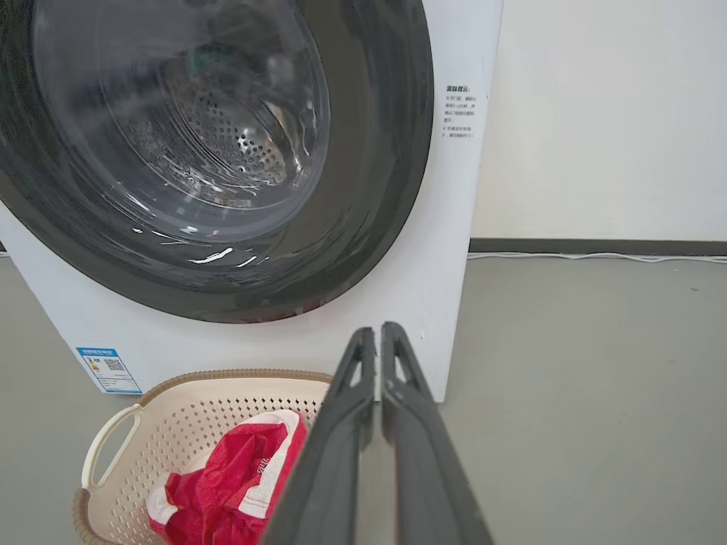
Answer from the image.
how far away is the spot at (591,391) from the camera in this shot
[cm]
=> 65.2 cm.
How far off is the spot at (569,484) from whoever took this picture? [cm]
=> 51.1 cm.
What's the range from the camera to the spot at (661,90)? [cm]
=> 84.0 cm.
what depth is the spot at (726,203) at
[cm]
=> 98.1 cm.
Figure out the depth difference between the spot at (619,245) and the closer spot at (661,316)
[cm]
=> 22.9 cm.
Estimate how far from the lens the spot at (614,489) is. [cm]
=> 50.0 cm.
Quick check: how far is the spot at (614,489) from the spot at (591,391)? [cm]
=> 18.7 cm.
